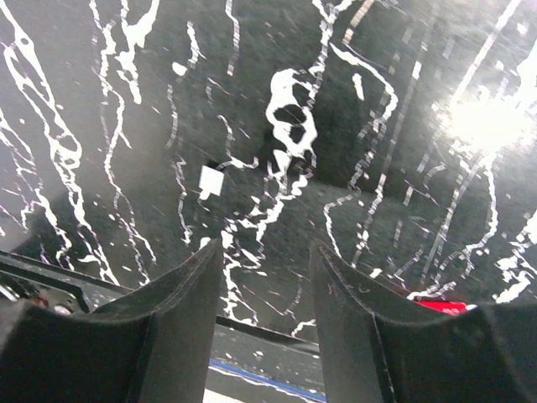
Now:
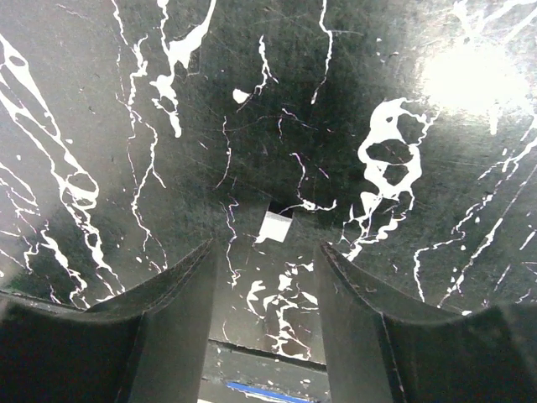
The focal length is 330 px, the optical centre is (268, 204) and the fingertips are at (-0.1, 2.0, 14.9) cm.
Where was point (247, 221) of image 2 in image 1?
[192, 178]
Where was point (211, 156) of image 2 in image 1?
[162, 119]
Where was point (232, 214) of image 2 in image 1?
[181, 171]
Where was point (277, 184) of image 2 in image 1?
[211, 143]
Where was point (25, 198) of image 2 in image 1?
[25, 158]
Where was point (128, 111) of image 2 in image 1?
[100, 80]
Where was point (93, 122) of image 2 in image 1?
[76, 91]
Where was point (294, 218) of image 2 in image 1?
[227, 174]
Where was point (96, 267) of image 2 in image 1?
[77, 225]
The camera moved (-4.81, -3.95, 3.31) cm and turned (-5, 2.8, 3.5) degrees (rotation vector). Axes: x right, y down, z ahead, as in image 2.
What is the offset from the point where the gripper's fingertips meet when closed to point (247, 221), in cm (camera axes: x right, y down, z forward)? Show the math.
Same point in image 1: (192, 178)
Lens distortion: small
With the camera's turn undone = (192, 178) rotated by (5, -2.8, -3.5) degrees = (172, 154)
Disparity in x = 172 - 247 = -75 px
Pixels from centre = 172 - 268 = -96 px
Depth = (focal length × move right - pixels from centre × move ahead) / disparity = (330 × (-4.81) - (-96) × 3.31) / (-75) = (-1587.3 - (-317.76)) / (-75) = -1269.54 / (-75) = 16.9 cm
Right of the camera = (x - centre x) × depth / focal length = (247 - 268) × 16.9 / 330 = -1.1 cm
Down from the camera = (y - centre y) × depth / focal length = (221 - 204) × 16.9 / 330 = 0.9 cm
Offset = (right, down, depth) - fingertips = (-1.1, 0.9, 16.9) - (-0.1, 2.0, 14.9) = (-1.0, -1.1, 2.0) cm
Between the fingers? no
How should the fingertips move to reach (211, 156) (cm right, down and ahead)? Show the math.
Same point in image 1: (162, 119)
Lens distortion: small
With the camera's turn undone = (162, 119) rotated by (5, -2.8, -3.5) degrees = (135, 93)
Disparity in x = 135 - 211 = -76 px
Pixels from centre = 135 - 268 = -133 px
Depth = (focal length × move right - pixels from centre × move ahead) / disparity = (330 × (-4.81) - (-133) × 3.31) / (-76) = (-1587.3 - (-440.23)) / (-76) = -1147.07 / (-76) = 15.1 cm
Right of the camera = (x - centre x) × depth / focal length = (211 - 268) × 15.1 / 330 = -2.6 cm
Down from the camera = (y - centre y) × depth / focal length = (156 - 204) × 15.1 / 330 = -2.2 cm
Offset = (right, down, depth) - fingertips = (-2.6, -2.2, 15.1) - (-0.1, 2.0, 14.9) = (-2.5, -4.2, 0.2) cm
Between the fingers? no
